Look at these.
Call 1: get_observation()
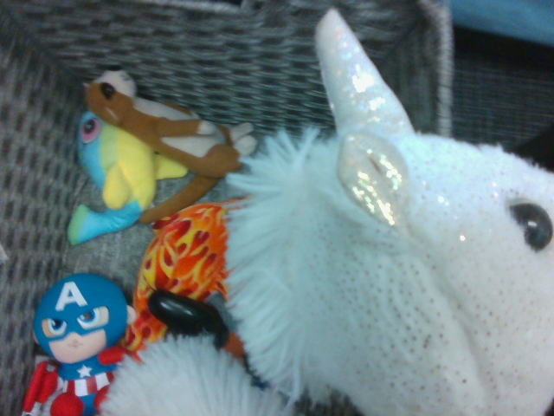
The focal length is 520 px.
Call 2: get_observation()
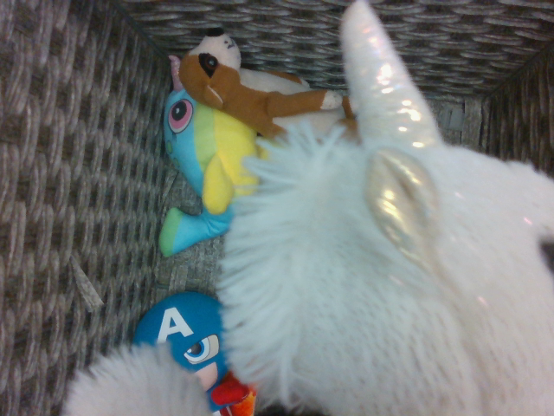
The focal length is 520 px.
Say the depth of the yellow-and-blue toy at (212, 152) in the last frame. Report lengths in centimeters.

39.6 cm from the camera.

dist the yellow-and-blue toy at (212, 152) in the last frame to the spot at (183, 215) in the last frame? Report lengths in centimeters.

Close to 6.5 cm.

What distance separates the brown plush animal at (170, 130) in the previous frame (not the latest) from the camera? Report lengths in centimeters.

Depth: 56.1 cm.

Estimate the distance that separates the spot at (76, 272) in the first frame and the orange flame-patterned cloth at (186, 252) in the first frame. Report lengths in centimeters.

Straight line: 12.0 cm.

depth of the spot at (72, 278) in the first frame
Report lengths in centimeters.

I'd estimate 52.6 cm.

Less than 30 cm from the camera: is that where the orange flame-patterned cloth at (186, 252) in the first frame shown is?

no

